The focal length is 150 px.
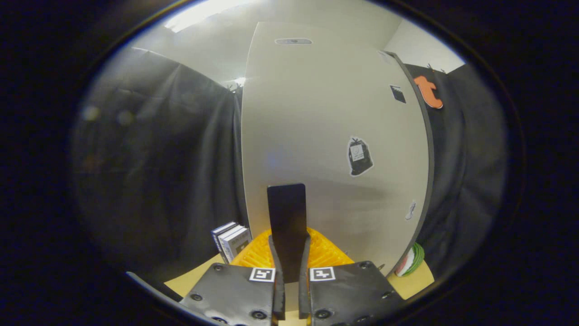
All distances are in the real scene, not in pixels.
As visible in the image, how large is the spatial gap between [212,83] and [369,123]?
1.096m

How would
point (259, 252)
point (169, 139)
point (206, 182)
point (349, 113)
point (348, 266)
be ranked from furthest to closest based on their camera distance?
point (206, 182) → point (169, 139) → point (349, 113) → point (259, 252) → point (348, 266)

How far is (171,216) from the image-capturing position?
55.0 cm

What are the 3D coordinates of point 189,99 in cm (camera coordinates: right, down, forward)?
(-61.4, -46.9, 62.2)

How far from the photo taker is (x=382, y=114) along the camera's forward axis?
0.489 feet

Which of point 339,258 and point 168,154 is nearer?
point 339,258

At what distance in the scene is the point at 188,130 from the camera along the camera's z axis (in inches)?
26.19

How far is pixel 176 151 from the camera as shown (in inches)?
23.84

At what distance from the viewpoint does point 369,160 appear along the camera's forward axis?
15.2 centimetres

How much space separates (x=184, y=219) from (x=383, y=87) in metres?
0.981

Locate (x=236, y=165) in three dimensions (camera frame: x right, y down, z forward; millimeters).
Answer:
(-391, -31, 981)

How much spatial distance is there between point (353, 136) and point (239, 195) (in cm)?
100.8

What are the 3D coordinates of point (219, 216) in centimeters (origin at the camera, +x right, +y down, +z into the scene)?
(-48.4, 35.7, 84.7)

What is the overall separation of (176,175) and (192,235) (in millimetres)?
406

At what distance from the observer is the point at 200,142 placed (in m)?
0.756

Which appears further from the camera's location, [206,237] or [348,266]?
[206,237]

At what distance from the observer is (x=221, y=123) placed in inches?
35.06

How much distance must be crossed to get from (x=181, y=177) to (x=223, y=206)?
0.367 metres

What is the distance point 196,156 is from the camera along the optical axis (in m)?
0.734

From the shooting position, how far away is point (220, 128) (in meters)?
0.890

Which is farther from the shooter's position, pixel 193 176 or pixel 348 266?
pixel 193 176

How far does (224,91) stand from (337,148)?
1108 mm

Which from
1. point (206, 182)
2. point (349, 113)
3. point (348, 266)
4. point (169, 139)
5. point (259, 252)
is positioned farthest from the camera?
point (206, 182)
